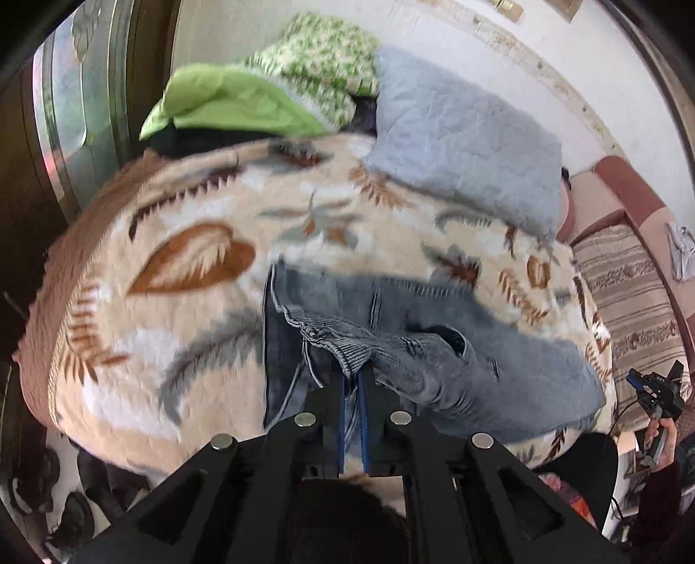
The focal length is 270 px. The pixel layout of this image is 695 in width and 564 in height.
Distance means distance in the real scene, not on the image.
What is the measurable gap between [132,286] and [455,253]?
51.5cm

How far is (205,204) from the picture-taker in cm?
32.8

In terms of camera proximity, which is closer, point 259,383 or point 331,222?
point 259,383

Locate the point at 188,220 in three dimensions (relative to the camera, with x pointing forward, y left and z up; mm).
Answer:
(301, 211, 104)

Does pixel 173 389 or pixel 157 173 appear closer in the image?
pixel 173 389

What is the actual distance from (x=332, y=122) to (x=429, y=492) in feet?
2.054

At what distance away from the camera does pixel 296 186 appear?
0.421 m

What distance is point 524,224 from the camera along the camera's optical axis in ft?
2.086

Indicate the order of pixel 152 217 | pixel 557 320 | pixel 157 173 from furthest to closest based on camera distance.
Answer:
pixel 557 320, pixel 157 173, pixel 152 217

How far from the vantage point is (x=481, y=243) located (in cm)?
53.3

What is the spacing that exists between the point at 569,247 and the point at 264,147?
3.749 feet

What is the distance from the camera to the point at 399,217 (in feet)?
1.529

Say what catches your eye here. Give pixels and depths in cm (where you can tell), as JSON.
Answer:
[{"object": "leaf-patterned blanket", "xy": [195, 277], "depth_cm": 26.5}, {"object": "striped sofa cushion", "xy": [629, 295]}, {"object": "grey quilted pillow", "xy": [469, 160], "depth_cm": 52.2}]

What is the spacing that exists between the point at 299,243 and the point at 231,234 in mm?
93

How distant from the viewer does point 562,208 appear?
723mm

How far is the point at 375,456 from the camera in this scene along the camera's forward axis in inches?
2.66

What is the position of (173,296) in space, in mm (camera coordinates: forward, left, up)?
(244, 186, 1)

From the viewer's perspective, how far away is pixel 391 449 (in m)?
0.069
